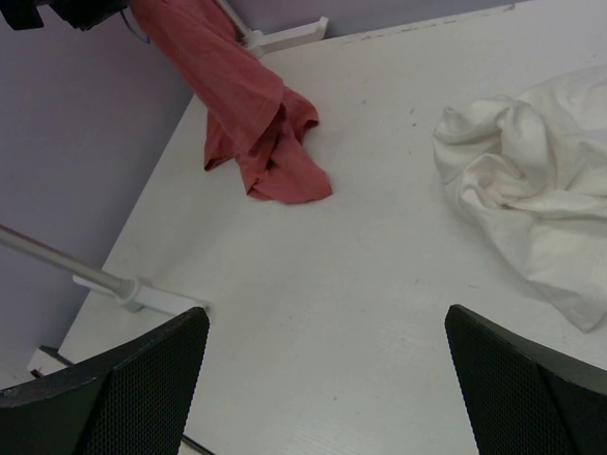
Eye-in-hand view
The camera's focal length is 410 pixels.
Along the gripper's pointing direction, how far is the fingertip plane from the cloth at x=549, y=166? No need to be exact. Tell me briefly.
Roughly 21 cm.
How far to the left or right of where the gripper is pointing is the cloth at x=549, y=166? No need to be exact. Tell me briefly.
Close to 19 cm to the right.
